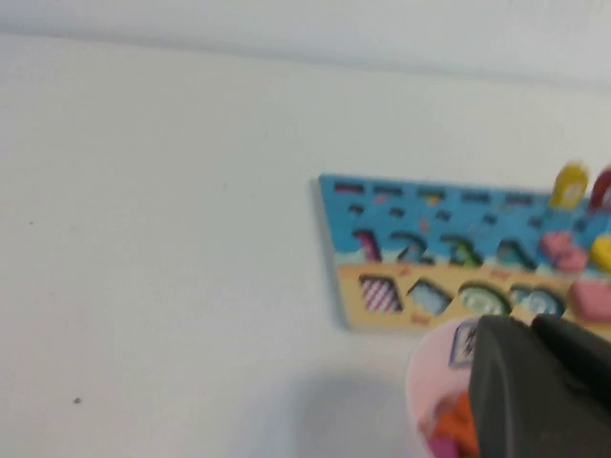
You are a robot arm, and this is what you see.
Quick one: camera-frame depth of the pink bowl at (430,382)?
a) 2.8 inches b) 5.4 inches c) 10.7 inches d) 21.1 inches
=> c
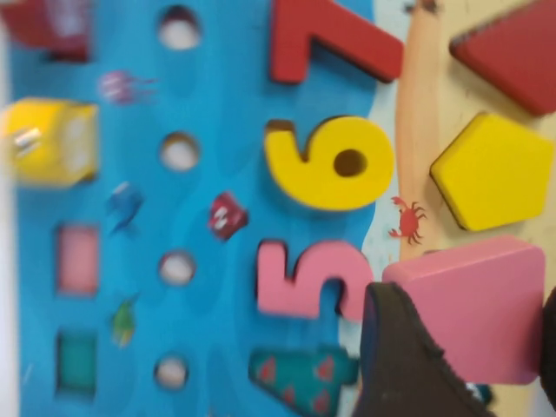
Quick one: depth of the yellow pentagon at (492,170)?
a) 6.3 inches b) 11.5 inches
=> a
